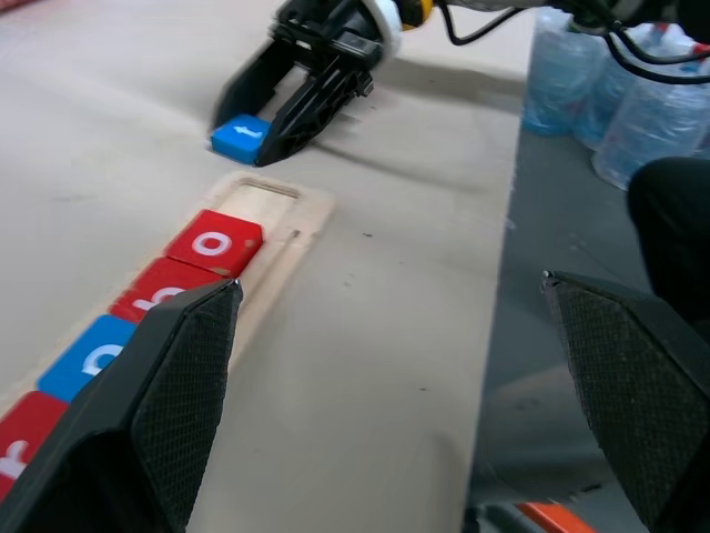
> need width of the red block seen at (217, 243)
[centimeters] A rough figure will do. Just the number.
3
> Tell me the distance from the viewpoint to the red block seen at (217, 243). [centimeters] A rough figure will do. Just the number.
18
